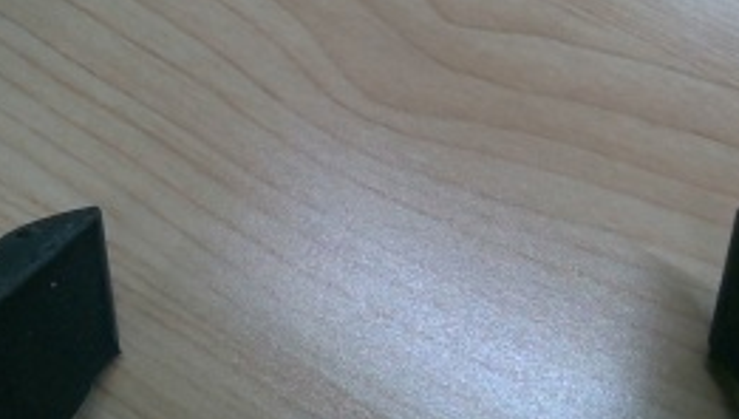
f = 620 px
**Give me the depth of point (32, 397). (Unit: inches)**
2.7

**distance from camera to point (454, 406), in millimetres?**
100

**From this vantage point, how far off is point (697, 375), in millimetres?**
104

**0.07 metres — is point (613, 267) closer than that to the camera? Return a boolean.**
false

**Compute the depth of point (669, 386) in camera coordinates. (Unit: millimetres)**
102

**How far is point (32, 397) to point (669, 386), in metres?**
0.094

